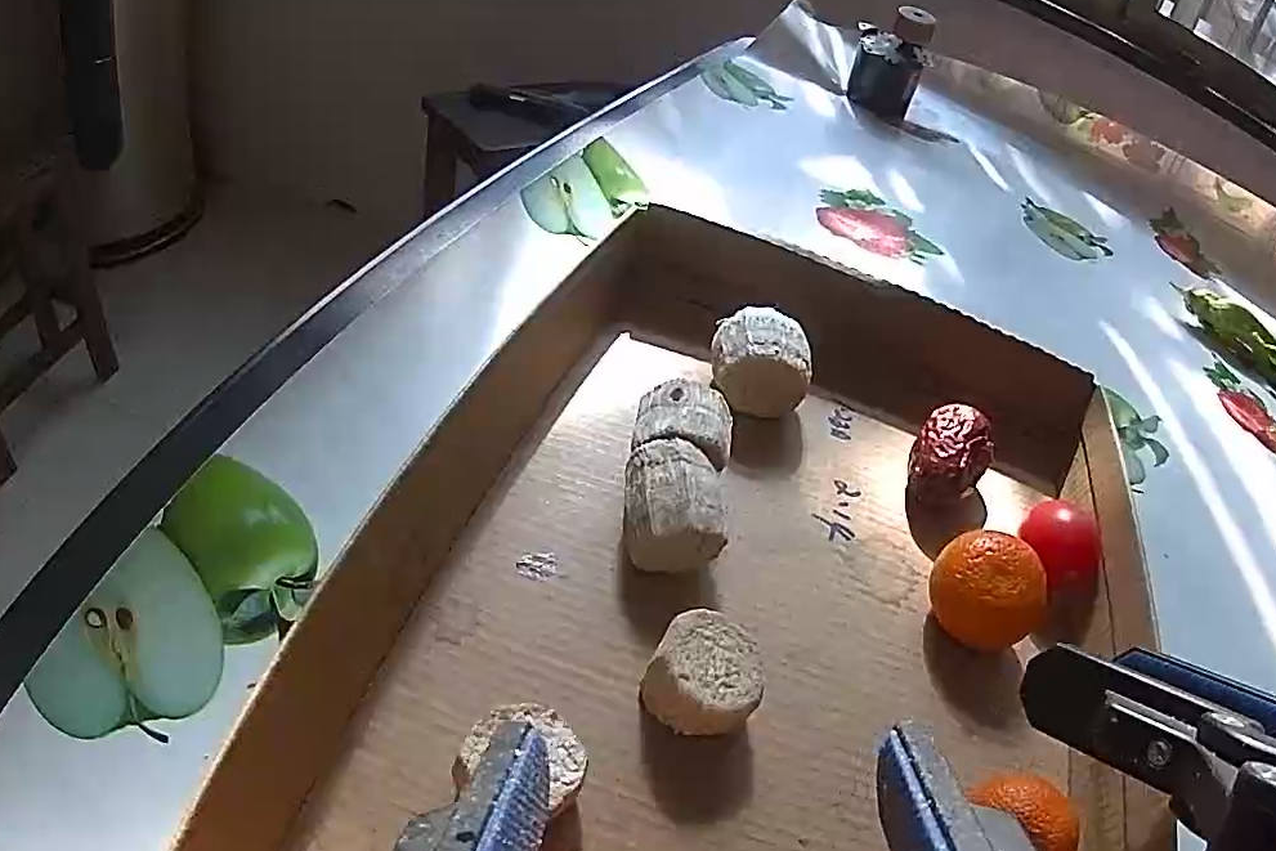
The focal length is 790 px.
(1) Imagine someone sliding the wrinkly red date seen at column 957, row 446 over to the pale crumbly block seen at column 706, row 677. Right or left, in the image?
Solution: Left.
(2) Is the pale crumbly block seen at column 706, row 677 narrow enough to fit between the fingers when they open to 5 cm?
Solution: Yes.
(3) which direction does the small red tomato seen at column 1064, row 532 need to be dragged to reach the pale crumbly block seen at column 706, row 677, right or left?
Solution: Left.
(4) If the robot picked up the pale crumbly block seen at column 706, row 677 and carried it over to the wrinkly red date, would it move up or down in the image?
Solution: Up.
